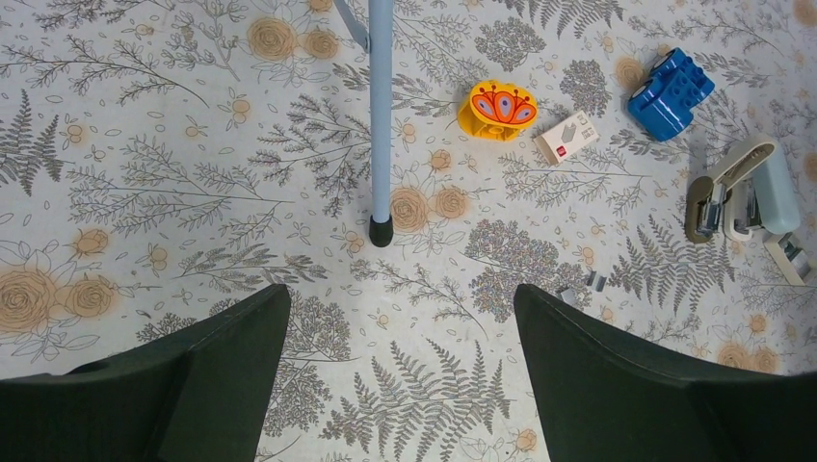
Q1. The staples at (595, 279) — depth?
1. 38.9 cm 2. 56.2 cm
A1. 1

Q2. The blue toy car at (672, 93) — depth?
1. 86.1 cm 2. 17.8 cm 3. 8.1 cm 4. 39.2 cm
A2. 4

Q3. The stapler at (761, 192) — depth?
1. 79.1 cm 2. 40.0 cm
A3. 2

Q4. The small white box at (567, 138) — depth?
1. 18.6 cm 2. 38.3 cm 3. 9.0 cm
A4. 2

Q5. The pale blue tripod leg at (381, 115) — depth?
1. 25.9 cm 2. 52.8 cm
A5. 1

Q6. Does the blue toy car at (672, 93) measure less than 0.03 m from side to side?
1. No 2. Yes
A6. 1

